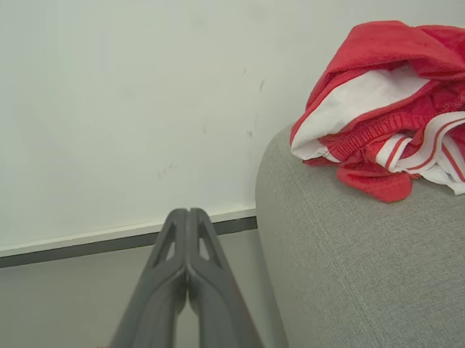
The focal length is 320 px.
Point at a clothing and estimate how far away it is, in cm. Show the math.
Location: (442, 104)
Edges: (446, 184), (457, 27)
Span in the image = √((457 - 446)² + (184 - 27)²) = 157 px
Physical span ≈ 14.2 cm
Depth = focal length · physical span / span in the image = 320 · 14.2 / 157 = 28.9 cm
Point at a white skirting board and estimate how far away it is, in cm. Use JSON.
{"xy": [136, 229], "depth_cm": 80.8}
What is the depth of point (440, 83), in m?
0.282
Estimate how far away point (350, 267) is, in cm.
27.3
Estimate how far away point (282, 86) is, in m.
0.608
